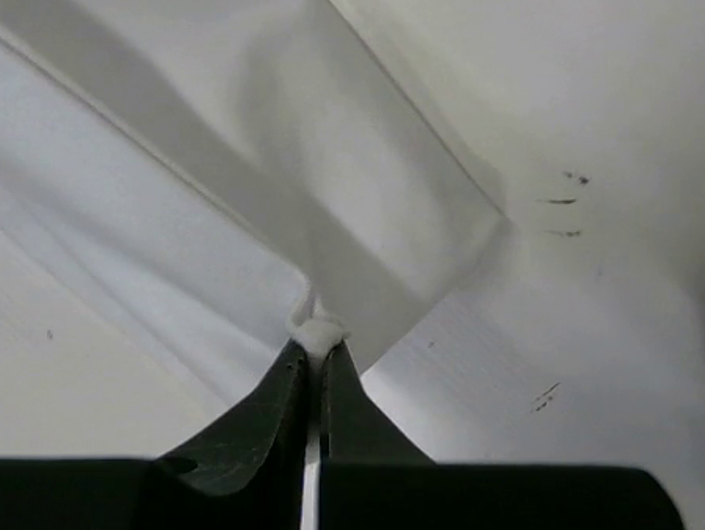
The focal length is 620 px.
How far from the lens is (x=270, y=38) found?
9.29 inches

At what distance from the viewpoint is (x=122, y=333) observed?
0.283 metres

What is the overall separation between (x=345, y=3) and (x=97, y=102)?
101 mm

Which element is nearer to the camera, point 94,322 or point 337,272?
point 337,272

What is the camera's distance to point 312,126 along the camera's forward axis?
9.62 inches

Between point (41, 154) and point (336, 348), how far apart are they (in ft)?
0.563

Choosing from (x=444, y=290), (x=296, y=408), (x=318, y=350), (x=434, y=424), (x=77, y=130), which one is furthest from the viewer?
(x=434, y=424)

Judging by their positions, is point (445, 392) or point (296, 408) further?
point (445, 392)

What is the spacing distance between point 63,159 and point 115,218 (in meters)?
0.030

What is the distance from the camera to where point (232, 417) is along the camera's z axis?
9.4 cm

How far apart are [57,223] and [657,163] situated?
0.816 feet

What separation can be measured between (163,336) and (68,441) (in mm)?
86

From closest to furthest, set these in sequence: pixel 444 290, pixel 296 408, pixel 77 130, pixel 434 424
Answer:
pixel 296 408, pixel 77 130, pixel 444 290, pixel 434 424

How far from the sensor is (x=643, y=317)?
263 mm

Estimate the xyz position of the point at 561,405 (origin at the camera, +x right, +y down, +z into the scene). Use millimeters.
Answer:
(94, 63, 277)

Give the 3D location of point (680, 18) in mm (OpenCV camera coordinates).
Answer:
(122, -92, 230)

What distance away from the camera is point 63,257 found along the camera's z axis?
27.2cm

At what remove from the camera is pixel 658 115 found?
240mm

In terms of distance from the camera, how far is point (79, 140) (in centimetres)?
23.4

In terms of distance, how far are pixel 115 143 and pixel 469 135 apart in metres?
0.138

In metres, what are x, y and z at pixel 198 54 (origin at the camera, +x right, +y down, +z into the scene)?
(-0.060, -0.081, 0.237)

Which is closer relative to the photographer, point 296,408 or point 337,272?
point 296,408

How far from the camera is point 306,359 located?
12.7 centimetres
